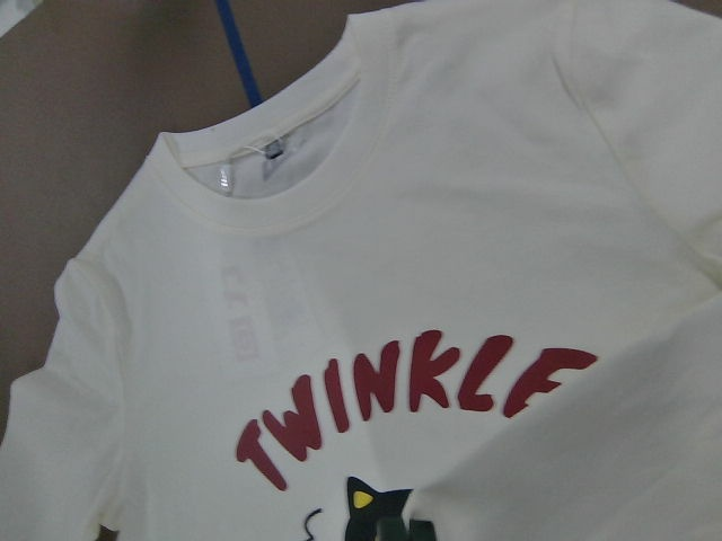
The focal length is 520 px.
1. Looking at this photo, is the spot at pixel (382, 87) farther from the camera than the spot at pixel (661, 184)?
yes
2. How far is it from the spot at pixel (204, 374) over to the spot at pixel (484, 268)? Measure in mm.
211 mm
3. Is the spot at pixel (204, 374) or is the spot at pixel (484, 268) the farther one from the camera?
the spot at pixel (204, 374)
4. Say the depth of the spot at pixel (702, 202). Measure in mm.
262 mm
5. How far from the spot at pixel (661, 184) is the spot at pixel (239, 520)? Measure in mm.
335 mm
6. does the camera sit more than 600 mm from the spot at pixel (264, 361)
no
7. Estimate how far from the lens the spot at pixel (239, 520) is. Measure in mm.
359 mm
